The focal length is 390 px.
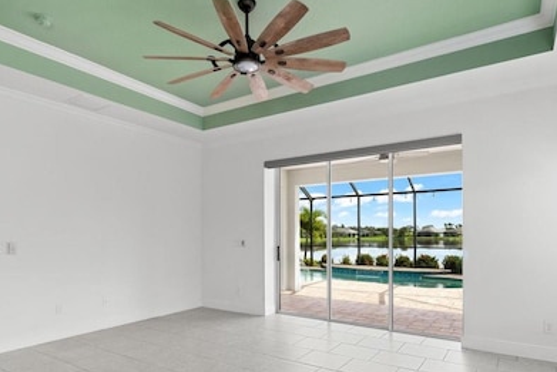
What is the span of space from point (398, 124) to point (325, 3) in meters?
2.06

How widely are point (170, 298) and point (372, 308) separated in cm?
318

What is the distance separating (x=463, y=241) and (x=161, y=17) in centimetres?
380

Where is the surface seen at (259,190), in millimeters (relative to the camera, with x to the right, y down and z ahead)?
(-302, 91, 6025)

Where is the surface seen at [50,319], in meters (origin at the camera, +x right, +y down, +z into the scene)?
(-2.68, 1.57, 4.25)

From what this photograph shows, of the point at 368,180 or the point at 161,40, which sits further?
the point at 368,180

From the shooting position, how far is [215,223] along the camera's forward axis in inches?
252

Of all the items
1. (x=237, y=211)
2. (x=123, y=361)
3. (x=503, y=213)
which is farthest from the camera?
(x=237, y=211)

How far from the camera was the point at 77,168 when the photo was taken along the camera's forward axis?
15.6 feet

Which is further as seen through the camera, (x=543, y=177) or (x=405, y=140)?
(x=405, y=140)

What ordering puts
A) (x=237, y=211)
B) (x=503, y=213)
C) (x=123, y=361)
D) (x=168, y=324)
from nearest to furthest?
(x=123, y=361) → (x=503, y=213) → (x=168, y=324) → (x=237, y=211)

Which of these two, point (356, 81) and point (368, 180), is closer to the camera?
point (356, 81)

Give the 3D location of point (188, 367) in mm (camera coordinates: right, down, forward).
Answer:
(-856, 1726, 3499)

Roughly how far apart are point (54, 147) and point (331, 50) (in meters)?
3.35

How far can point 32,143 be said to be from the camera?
430 cm

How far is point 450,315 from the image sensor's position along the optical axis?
18.5 feet

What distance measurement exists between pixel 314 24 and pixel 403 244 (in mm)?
3220

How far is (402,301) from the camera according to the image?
6.57 metres

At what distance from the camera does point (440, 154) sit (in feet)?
21.8

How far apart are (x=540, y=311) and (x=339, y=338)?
80.3 inches

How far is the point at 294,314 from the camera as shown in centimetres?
586

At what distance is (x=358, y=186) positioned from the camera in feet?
22.0

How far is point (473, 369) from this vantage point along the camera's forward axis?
360 centimetres
